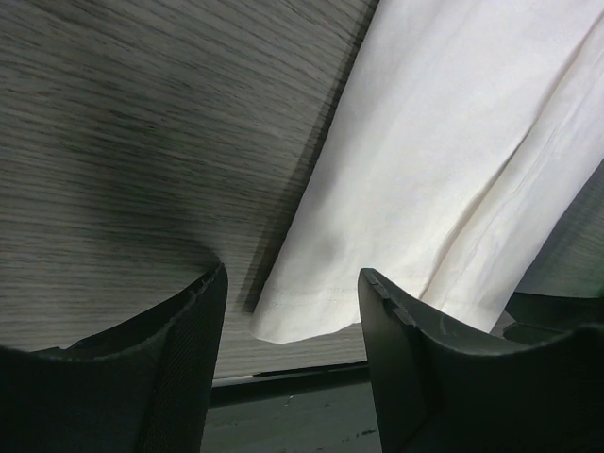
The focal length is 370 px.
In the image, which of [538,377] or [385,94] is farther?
[385,94]

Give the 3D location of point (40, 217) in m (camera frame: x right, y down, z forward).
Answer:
(-0.076, -0.003, 0.105)

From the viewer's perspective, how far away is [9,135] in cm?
9.3

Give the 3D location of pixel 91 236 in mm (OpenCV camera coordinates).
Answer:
(-67, 2, 116)

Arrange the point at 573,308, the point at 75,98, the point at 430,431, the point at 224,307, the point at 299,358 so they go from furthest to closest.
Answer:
1. the point at 573,308
2. the point at 299,358
3. the point at 224,307
4. the point at 75,98
5. the point at 430,431

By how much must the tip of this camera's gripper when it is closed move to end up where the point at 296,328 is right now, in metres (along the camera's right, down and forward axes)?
(0.001, 0.028, 0.022)

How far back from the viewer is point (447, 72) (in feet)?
0.502

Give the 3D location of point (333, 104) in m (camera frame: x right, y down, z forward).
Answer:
(0.011, -0.045, 0.135)

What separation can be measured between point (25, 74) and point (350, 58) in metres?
0.096

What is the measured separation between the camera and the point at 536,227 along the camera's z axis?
0.263 meters

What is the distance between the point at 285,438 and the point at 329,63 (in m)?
0.221

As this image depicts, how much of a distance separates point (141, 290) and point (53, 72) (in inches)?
2.95

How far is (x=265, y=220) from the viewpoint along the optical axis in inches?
5.76

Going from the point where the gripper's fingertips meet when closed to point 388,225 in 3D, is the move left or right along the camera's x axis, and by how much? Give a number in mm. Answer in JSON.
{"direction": "right", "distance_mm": 46}

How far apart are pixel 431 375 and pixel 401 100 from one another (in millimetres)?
112

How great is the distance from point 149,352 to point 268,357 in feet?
0.419

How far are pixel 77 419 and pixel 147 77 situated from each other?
8.5cm

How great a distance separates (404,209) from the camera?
0.601 feet

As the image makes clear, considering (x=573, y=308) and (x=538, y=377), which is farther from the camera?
(x=573, y=308)

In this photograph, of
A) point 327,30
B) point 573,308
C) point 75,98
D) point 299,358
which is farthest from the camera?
point 573,308

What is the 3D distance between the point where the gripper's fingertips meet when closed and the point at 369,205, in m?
0.049

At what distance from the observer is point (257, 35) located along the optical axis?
4.33 inches

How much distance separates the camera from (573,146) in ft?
0.769

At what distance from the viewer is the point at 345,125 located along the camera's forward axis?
141 millimetres

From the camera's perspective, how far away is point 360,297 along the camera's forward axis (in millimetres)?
140

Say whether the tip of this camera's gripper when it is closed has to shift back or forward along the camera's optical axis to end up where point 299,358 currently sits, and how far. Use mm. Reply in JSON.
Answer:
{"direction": "forward", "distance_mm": 55}

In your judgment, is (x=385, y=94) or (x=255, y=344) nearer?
(x=385, y=94)
